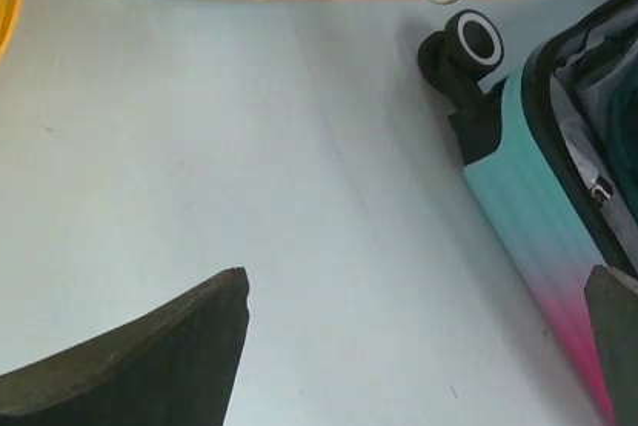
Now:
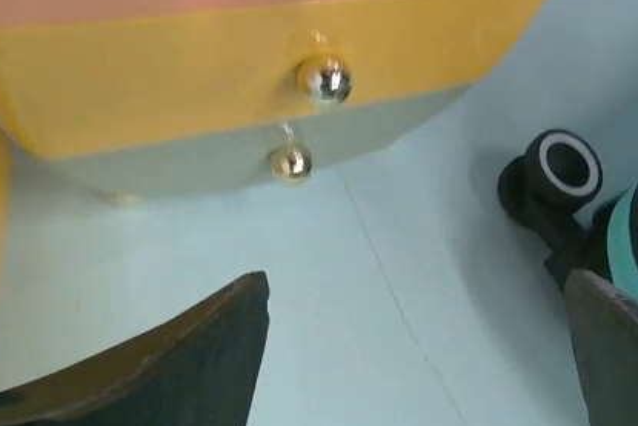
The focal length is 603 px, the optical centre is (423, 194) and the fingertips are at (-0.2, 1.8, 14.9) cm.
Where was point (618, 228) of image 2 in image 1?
[511, 96]
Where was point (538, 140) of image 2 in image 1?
[458, 16]
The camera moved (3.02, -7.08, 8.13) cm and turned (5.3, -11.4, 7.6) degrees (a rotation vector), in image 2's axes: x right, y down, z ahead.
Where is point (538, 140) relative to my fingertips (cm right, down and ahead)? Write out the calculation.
Same point in image 1: (458, 16)
Lens distortion: small
With the camera's turn undone = (458, 16) rotated by (-5.3, 11.4, -7.6) degrees = (558, 60)
Disparity in y = 60 - 140 = -80 px
Pixels from centre = 60 - 194 = -134 px
Depth = (focal length * move down - pixels from centre * move ahead) / disparity = (603 * (-7.08) - (-134) * 8.13) / (-80) = (-4269.24 - (-1089.42)) / (-80) = -3179.82 / (-80) = 39.7 cm
Right of the camera = (x - centre x) * depth / focal length = (538 - 423) * 39.7 / 603 = 7.6 cm
Down from the camera = (y - centre y) * depth / focal length = (140 - 194) * 39.7 / 603 = -3.6 cm
Offset = (right, down, depth) - fingertips = (7.6, -3.6, 39.7) - (-0.2, 1.8, 14.9) = (7.8, -5.4, 24.8) cm
Would closing now pinch that exact spot? no
